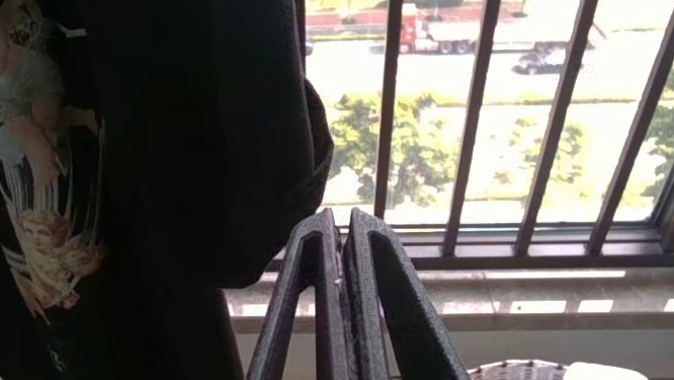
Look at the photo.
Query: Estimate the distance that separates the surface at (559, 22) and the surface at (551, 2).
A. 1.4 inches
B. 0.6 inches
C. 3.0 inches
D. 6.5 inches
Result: A.
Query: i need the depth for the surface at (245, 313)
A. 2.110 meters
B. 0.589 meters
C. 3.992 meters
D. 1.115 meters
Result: D.
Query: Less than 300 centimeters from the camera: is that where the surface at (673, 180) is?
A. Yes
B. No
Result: A.
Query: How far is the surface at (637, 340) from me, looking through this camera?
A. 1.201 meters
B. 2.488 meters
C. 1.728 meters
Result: A.
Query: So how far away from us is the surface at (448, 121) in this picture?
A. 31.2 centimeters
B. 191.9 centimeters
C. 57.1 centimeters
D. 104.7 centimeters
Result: D.
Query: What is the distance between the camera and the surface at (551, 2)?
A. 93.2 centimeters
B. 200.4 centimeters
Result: A.
